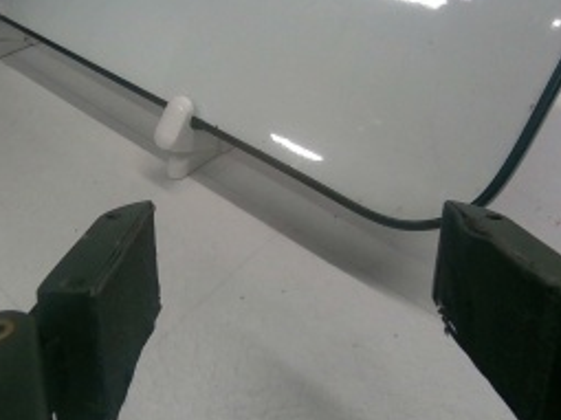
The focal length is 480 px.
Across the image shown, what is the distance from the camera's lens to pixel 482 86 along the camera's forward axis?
0.147 m

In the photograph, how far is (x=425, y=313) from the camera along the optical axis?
16.8 centimetres

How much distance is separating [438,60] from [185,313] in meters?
0.118

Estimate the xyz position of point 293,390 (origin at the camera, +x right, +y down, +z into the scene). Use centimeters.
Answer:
(0.4, 5.5, 14.7)

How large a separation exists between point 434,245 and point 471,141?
53 millimetres

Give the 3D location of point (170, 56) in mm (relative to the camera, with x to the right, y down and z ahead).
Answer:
(-47, -66, 202)

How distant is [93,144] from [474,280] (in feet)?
0.633

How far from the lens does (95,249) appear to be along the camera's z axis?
0.078m

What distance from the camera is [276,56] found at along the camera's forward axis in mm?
179

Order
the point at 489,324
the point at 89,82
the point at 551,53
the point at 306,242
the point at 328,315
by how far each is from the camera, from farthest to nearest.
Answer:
1. the point at 89,82
2. the point at 306,242
3. the point at 328,315
4. the point at 551,53
5. the point at 489,324

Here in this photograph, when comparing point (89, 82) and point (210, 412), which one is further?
point (89, 82)

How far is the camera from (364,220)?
198 millimetres

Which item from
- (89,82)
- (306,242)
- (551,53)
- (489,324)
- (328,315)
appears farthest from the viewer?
(89,82)

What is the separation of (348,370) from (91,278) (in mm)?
105

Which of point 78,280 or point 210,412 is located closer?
point 78,280

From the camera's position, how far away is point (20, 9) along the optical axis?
10.00 inches

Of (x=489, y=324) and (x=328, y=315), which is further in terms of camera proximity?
(x=328, y=315)

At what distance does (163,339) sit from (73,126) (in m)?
0.134

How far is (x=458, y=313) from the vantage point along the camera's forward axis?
0.315 ft

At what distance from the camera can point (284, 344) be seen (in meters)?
0.158

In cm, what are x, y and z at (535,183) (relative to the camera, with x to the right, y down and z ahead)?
(11.1, -1.2, 21.5)

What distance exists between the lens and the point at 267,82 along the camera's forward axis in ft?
0.592

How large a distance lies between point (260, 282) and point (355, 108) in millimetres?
70
